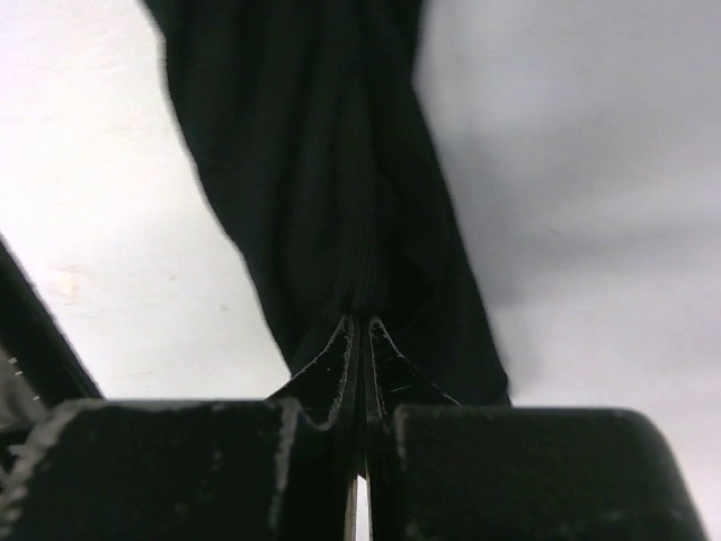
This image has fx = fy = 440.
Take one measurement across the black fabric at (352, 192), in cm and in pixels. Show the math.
Physical span ≈ 8.1 cm
Edges: (220, 223), (440, 173)
Span in the image = √((440 − 220)² + (223 − 173)²) = 226 px
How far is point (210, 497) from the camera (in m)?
0.030
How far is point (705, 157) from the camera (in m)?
0.137
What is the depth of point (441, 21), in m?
0.129
